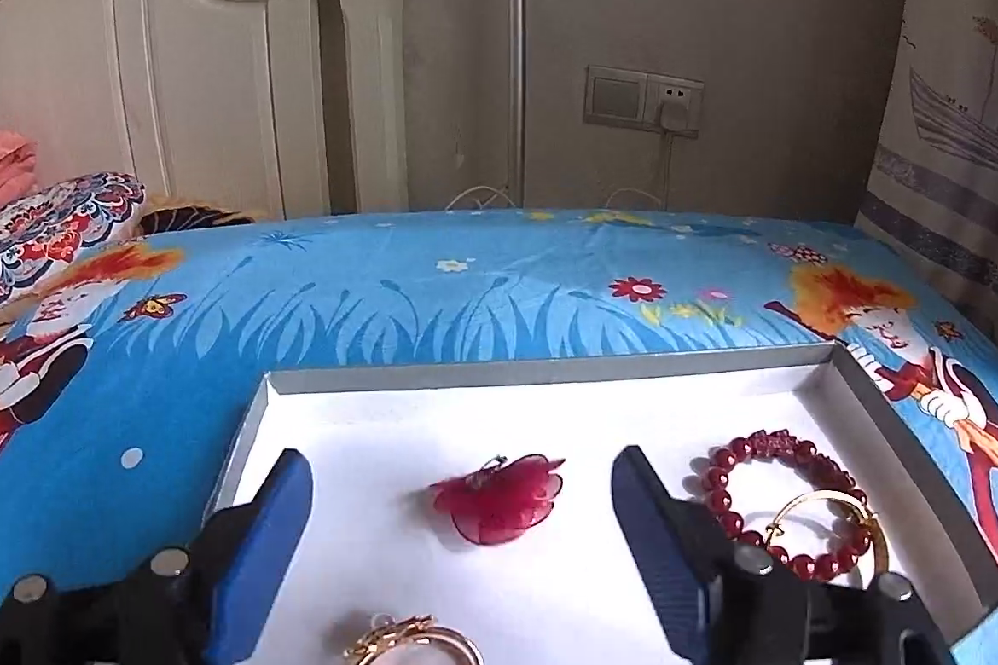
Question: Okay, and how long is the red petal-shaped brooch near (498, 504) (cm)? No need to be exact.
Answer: It's about 4 centimetres long.

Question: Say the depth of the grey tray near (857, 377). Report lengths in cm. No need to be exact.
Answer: It's 21 centimetres away.

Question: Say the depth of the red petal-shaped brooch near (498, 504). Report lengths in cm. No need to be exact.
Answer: The camera is 18 centimetres from the red petal-shaped brooch near (498, 504).

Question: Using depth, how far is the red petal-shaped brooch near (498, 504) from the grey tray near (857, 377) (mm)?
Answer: Around 197 millimetres, point to point.

